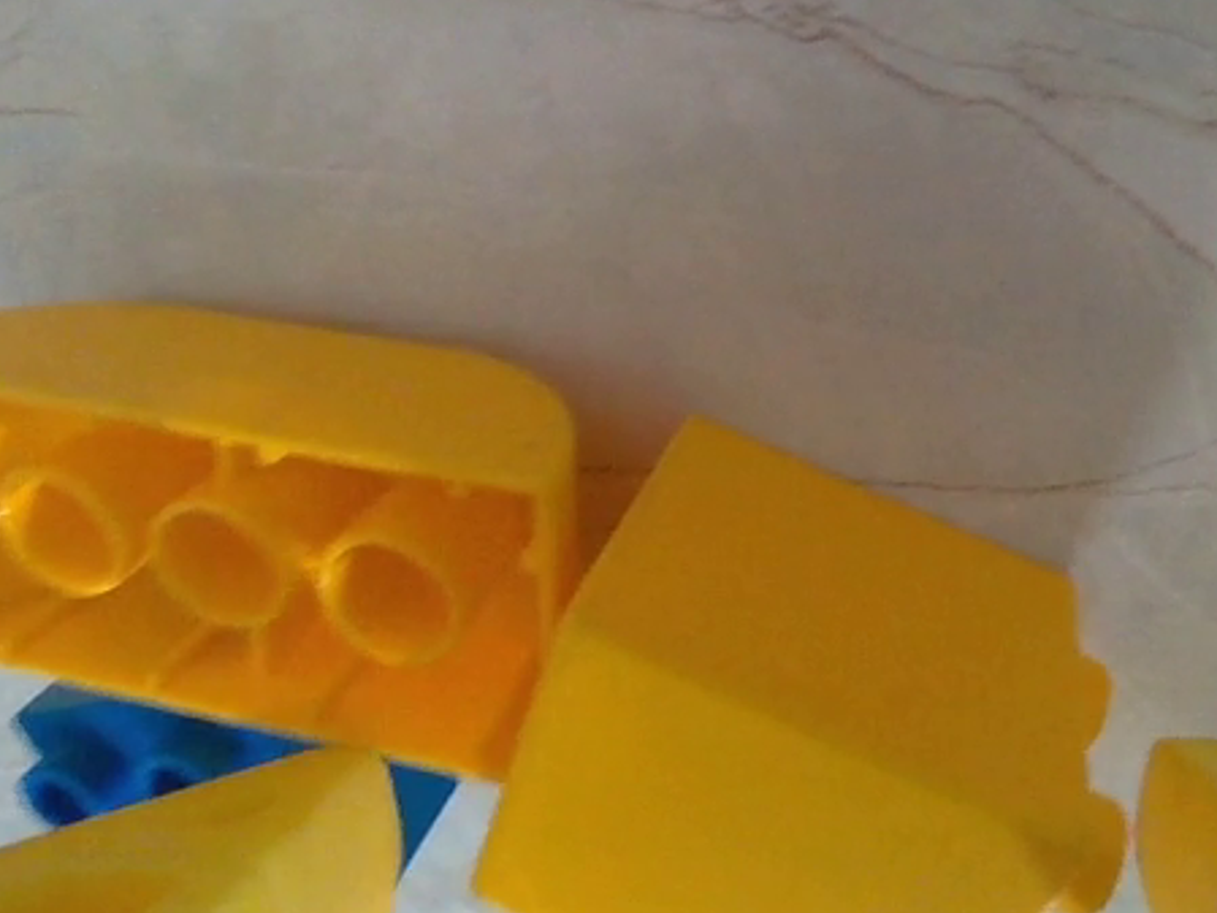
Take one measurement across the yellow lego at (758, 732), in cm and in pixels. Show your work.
True size ~ 4.1 cm
Opposite edges: (557, 645), (1109, 886)
Apparent size = sqrt((1109 - 557)**2 + (886 - 645)**2) = 602 px
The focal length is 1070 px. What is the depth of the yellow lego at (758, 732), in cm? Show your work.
Distance = focal length * true size / apparent size = 1070 * 4.1 / 602 = 7.3 cm
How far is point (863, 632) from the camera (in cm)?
7.9
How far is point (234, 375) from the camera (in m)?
0.089
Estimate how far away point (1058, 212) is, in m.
0.082
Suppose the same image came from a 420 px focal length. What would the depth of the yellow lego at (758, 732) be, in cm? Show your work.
Distance = focal length * true size / apparent size = 420 * 4.1 / 602 = 2.9 cm
